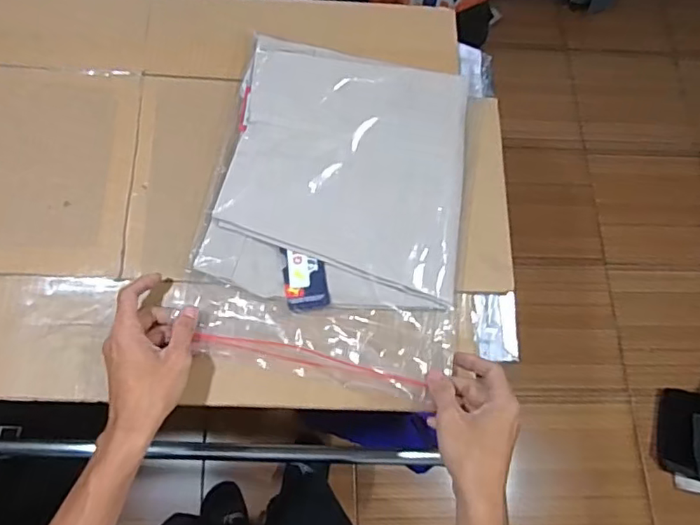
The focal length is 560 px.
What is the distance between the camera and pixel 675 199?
1.884 m

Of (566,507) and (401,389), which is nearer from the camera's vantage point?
(401,389)

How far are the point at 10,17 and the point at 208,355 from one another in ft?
1.609

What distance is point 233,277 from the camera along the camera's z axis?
59.1cm

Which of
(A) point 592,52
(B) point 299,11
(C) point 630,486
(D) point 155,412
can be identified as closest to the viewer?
(D) point 155,412

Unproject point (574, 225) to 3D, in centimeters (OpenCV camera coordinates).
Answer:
(73.5, -12.1, 191.5)

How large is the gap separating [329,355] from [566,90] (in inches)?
71.67

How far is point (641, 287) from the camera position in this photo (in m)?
1.799

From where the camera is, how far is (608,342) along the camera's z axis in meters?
1.762

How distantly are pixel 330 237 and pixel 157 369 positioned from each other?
229mm

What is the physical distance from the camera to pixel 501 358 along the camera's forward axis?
0.626 m

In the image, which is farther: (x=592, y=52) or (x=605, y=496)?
(x=592, y=52)

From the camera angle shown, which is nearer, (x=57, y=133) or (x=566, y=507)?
(x=57, y=133)

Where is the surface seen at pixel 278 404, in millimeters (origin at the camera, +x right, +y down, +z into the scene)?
(-74, 146, 571)

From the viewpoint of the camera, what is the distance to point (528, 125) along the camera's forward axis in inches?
81.38

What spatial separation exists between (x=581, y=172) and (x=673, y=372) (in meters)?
0.699

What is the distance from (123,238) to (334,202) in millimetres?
235

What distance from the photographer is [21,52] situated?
65.1 centimetres

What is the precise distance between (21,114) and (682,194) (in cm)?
193.7

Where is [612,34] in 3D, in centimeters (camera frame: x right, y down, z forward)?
(91.3, -79.7, 205.6)

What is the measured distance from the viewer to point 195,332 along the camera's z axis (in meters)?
0.564

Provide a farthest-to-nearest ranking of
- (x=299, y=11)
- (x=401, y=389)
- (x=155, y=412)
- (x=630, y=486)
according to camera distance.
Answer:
(x=630, y=486) > (x=299, y=11) > (x=401, y=389) > (x=155, y=412)

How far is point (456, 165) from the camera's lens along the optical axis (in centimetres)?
65.6
